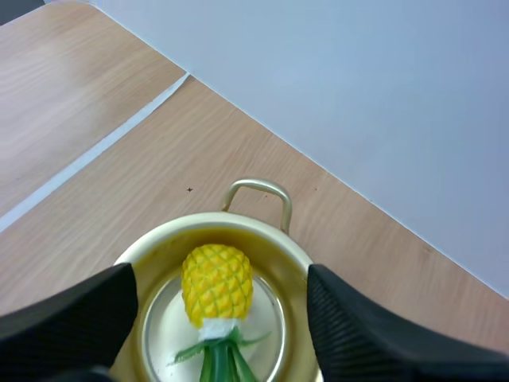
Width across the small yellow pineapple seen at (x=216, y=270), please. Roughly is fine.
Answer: 2 inches
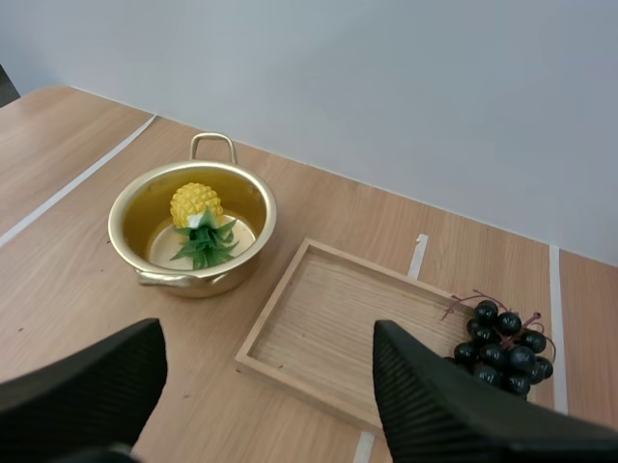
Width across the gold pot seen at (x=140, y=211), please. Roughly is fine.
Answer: 6 inches
